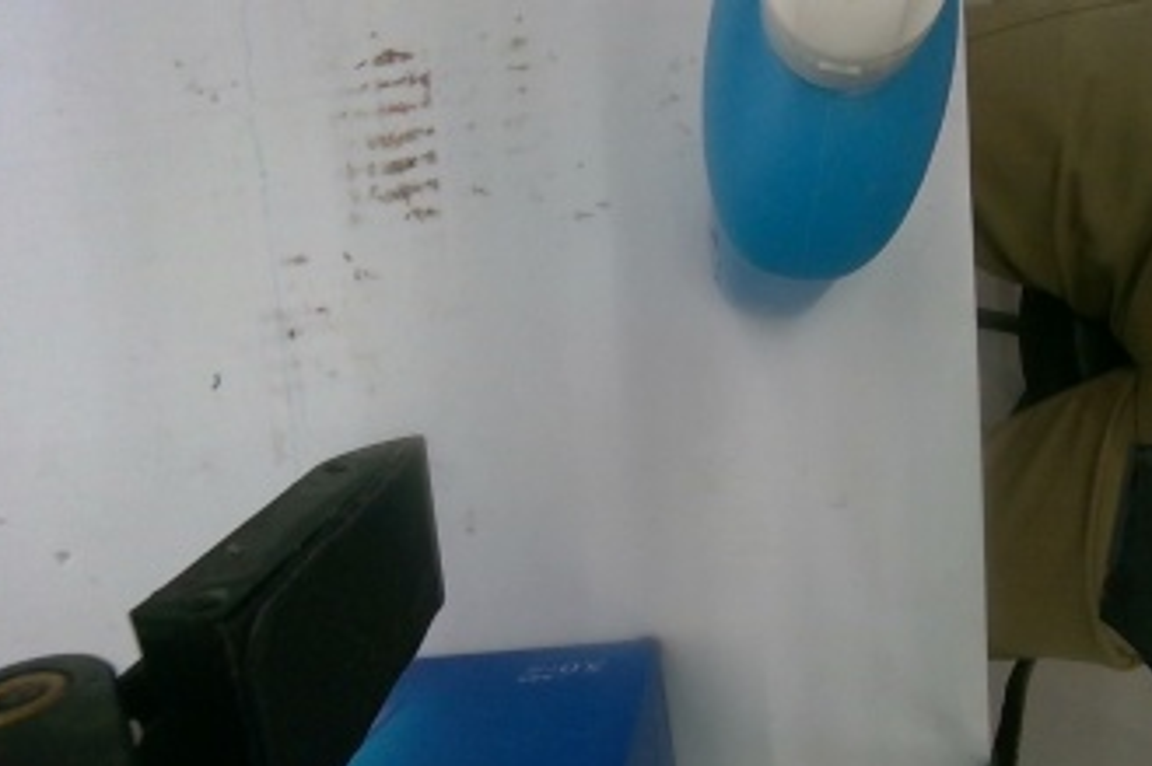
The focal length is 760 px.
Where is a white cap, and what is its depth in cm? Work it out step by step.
Pixel: (845, 43)
Edges: (772, 45), (915, 45)
Size in pixels = 915 - 772 = 143 px
Real size ≈ 2.5 cm
Distance = focal length · real size / size in pixels = 760 · 2.5 / 143 = 13.3 cm
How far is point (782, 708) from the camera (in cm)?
33.6
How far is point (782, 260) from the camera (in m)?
0.17
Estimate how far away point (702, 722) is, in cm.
33.8
